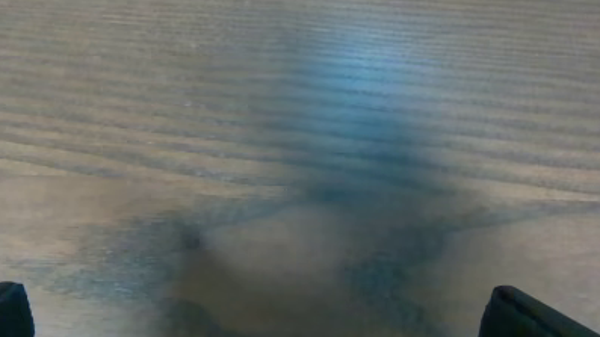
<question>Is point (8, 53) or is point (251, 304) the farther one from the camera?</question>
<answer>point (8, 53)</answer>
<question>Is point (312, 14) or is point (85, 195) the farther one from the camera?</question>
<answer>point (312, 14)</answer>
<question>Depth estimate for point (352, 59), please.</question>
<answer>22.2 cm</answer>
<question>In this picture, how far from the camera is point (484, 228)?</question>
<answer>19.7 cm</answer>
<question>I need to know: is point (133, 106) over 10 cm from the camera?</question>
<answer>yes</answer>
